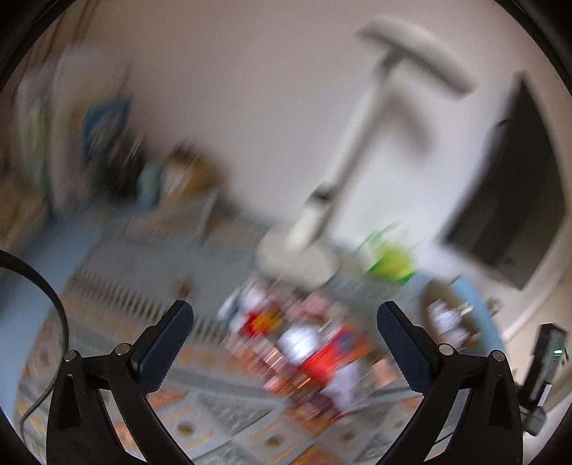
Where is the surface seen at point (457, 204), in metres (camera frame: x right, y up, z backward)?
(0.465, 0.091, -0.449)

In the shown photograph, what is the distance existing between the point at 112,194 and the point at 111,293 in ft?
0.818

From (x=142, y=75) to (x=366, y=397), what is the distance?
0.682 m

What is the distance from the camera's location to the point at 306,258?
416mm

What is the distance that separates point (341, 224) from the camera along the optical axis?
19.74 inches

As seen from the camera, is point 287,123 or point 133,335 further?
point 287,123

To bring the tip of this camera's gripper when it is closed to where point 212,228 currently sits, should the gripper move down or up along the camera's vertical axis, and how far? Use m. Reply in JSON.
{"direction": "up", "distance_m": 0.055}

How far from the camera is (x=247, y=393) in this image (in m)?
0.205

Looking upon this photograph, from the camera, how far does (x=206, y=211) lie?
372 millimetres

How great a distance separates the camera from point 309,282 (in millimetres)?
370

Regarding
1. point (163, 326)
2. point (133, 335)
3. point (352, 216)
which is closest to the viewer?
point (163, 326)

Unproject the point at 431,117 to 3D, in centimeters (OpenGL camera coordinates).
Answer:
(31.4, 25.7, -33.8)

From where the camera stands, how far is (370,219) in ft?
1.608

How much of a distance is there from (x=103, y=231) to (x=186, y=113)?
26.9 cm

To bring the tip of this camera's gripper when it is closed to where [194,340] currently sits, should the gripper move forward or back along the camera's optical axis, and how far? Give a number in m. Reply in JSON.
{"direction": "forward", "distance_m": 0.103}

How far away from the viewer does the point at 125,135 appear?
342mm

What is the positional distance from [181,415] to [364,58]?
591mm

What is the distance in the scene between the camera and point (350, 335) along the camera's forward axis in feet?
0.824

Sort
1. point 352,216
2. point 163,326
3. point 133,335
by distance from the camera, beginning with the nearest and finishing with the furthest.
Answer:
point 163,326, point 133,335, point 352,216

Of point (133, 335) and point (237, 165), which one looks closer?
point (133, 335)

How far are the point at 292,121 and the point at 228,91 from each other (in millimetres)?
135

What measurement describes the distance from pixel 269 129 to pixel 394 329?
39.0cm

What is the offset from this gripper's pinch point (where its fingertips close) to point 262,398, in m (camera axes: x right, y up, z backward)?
(-0.024, -0.149, -0.075)

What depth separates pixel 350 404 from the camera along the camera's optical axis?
0.204 m

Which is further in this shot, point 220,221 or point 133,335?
point 220,221

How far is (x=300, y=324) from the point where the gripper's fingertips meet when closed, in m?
0.157

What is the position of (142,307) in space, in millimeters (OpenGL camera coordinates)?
(-184, -89, -234)
